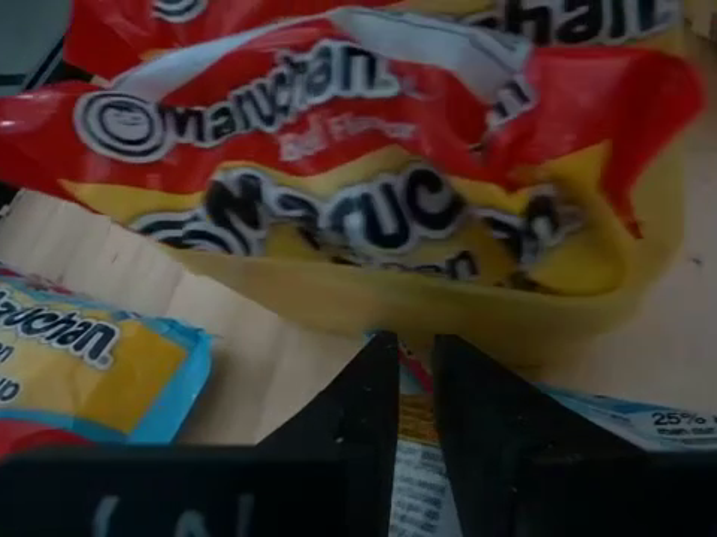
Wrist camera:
<question>The packet at 33,367 is to the right of the end effector, true?</question>
<answer>No</answer>
<question>If the gripper moves 5.2 cm in the direction it points, is it still short of the packet at 33,367, or not?</question>
<answer>No</answer>
<question>Figure out if the end effector must move up or down in its own image frame to point at the packet at 33,367.</question>
<answer>Down</answer>
